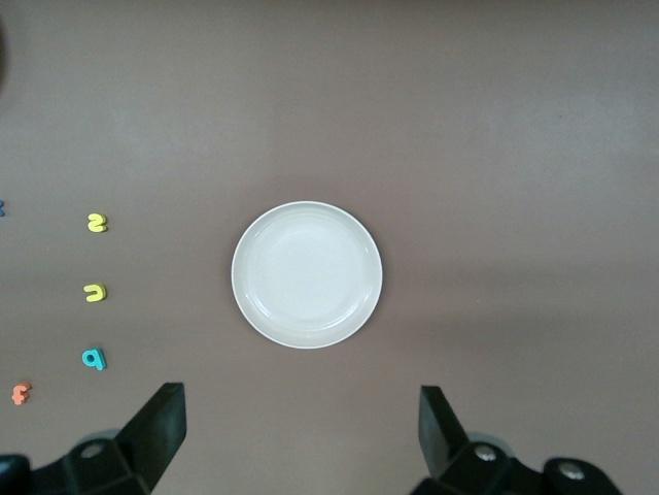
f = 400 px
In this image, the depth of the point at (201, 366) is roughly 0.570 m.
In this image, the depth of the point at (516, 76) is roughly 0.507 m.
In this image, the depth of the point at (59, 51) is roughly 0.508 m.
In this image, the depth of the point at (331, 100) is roughly 0.513 m.
In this image, the depth of the point at (359, 140) is roughly 0.521 m.
In this image, the depth of the point at (376, 154) is roughly 0.523 m.
Seen from the camera, the point at (510, 102) lies at a depth of 0.512 m.
